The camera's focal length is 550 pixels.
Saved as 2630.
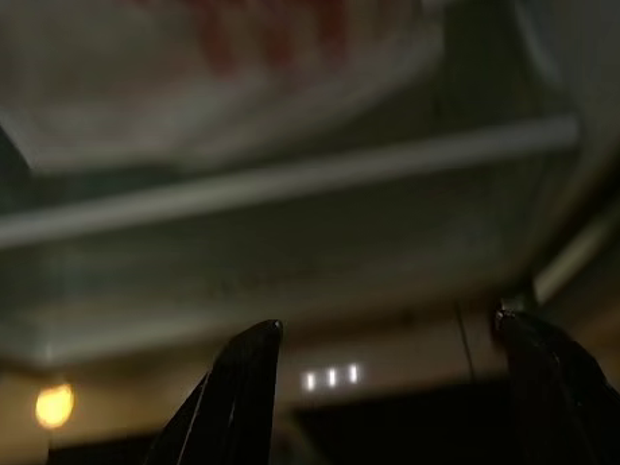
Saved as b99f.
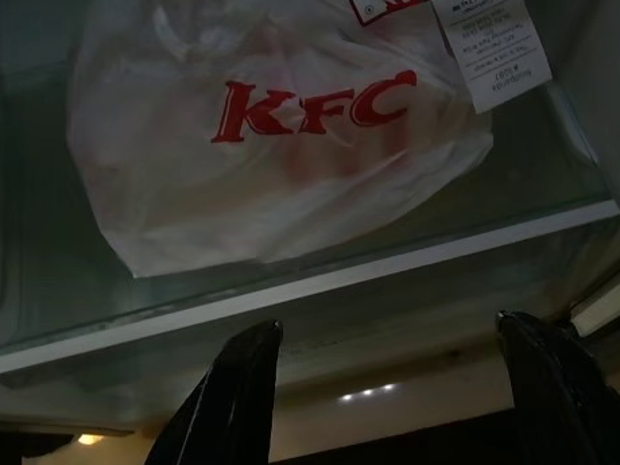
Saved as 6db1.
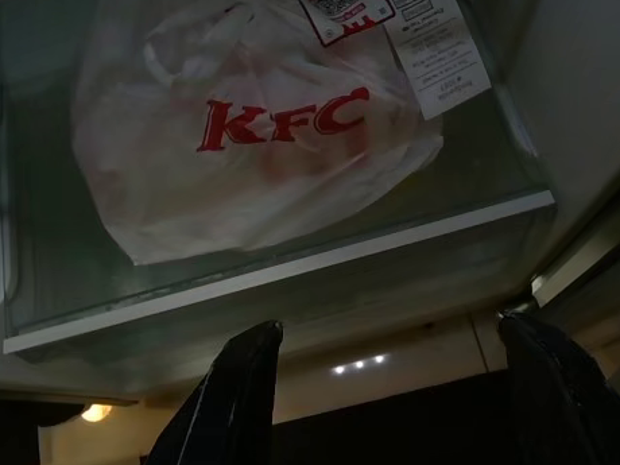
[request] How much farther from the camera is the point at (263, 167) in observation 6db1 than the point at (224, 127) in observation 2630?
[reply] 57 millimetres.
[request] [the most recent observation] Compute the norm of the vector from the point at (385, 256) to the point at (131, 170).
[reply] Approximately 182 millimetres.
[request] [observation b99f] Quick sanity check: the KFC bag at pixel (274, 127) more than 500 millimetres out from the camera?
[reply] No.
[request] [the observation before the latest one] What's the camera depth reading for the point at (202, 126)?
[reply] Approximately 275 millimetres.
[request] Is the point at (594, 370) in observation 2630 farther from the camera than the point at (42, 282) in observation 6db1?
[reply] No.
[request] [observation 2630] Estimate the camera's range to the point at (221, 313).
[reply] Approximately 469 millimetres.
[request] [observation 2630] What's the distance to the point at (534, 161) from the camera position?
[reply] Approximately 311 millimetres.
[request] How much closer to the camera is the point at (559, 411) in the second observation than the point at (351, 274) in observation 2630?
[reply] 373 millimetres.
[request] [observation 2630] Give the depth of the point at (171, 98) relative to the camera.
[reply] Approximately 281 millimetres.
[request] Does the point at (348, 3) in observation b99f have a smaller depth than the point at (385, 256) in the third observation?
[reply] Yes.
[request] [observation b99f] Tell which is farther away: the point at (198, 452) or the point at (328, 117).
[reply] The point at (328, 117).
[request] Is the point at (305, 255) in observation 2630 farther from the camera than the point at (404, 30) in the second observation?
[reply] Yes.
